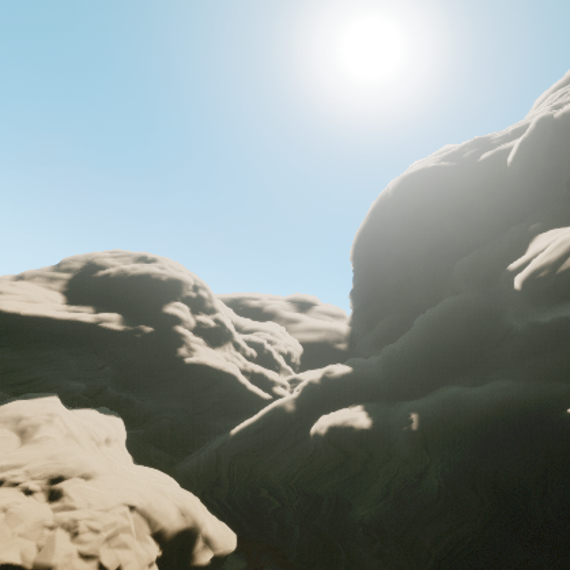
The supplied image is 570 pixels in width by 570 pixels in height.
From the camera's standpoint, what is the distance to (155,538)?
1985 centimetres

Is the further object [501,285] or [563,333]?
[501,285]

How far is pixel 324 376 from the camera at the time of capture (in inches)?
1670

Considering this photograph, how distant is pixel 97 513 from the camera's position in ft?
58.8

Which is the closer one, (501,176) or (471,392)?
(471,392)

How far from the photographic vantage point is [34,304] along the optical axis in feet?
111

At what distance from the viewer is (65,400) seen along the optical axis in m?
41.8

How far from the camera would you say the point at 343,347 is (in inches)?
2822

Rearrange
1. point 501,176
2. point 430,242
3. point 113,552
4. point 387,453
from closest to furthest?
point 113,552 → point 387,453 → point 501,176 → point 430,242

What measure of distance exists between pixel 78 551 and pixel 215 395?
29.1 metres

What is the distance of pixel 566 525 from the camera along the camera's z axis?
18.5 m

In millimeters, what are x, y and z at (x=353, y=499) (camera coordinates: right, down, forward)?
(4457, 14405, 29011)

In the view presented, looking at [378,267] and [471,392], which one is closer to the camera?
[471,392]

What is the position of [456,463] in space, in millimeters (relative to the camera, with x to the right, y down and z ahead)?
(9005, 9503, 23445)

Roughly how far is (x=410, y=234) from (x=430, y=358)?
32298 millimetres

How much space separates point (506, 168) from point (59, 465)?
2154 inches

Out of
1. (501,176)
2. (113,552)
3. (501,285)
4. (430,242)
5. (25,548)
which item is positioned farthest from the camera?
(430,242)

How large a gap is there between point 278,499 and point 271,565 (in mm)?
4682

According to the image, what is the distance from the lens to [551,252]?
28.9 m

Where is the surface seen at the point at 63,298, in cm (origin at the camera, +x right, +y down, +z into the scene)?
(-1961, 128, 3718)

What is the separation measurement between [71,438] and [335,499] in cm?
1809

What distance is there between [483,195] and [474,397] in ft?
115

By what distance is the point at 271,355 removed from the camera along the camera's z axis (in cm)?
5804
